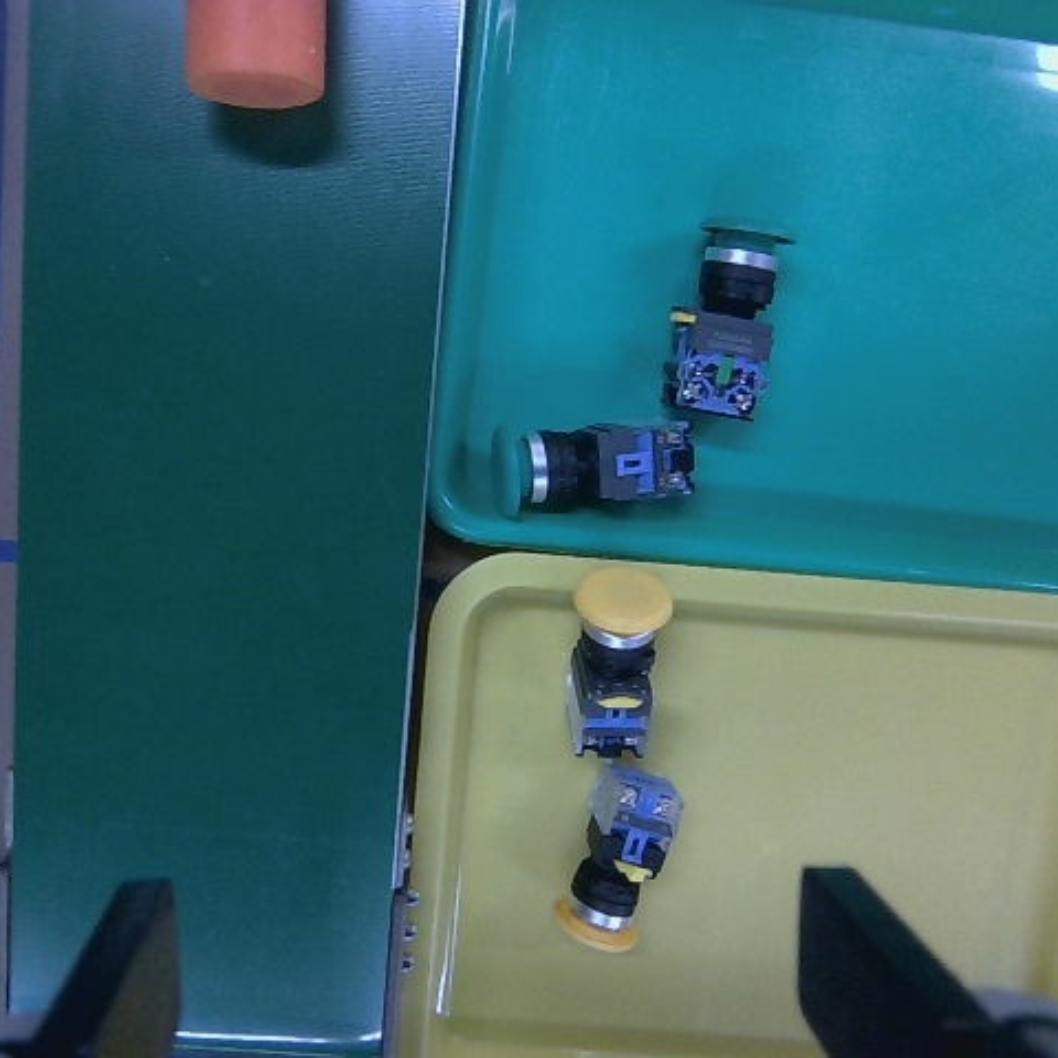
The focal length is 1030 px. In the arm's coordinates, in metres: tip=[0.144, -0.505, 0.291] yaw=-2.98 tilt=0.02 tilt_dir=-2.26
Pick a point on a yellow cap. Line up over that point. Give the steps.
Yellow cap: at (618, 600)
Where the gripper would land: (423, 596)
Gap right in the picture ≈ 0.074 m
Gap up in the picture ≈ 0.005 m
Picture right, in the arm's axes = (cos(yaw), sin(yaw)) = (cos(-2.98), sin(-2.98)) = (-0.987, -0.161)
Picture up, in the arm's axes = (-sin(yaw), cos(yaw)) = (0.161, -0.987)
Move = gap right × picture right + gap up × picture up = 0.074 × (-0.987, -0.161) + 0.005 × (0.161, -0.987) = (-0.072, -0.017) m
Goal = tip + move = (0.144, -0.505) + (-0.072, -0.017) = (0.072, -0.522) m
Distance to move = √((-0.072)² + (-0.017)²) = 0.074 m
Lined up already (within 0.02 m)? 0.074 ≥ 0.02, so no
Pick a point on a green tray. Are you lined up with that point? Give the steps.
Green tray: at (926, 439)
Where the gripper would land: (423, 596)
Gap right in the picture ≈ 0.219 m
Gap up in the picture ≈ 0.064 m
Picture right, in the arm's axes = (cos(yaw), sin(yaw)) = (cos(-2.98), sin(-2.98)) = (-0.987, -0.161)
Picture up, in the arm's axes = (-sin(yaw), cos(yaw)) = (0.161, -0.987)
Move = gap right × picture right + gap up × picture up = 0.219 × (-0.987, -0.161) + 0.064 × (0.161, -0.987) = (-0.206, -0.098) m
Goal = tip + move = (0.144, -0.505) + (-0.206, -0.098) = (-0.062, -0.603) m
Distance to move = √((-0.206)² + (-0.098)²) = 0.228 m
Lined up (within 0.02 m)? 0.228 ≥ 0.02, so no
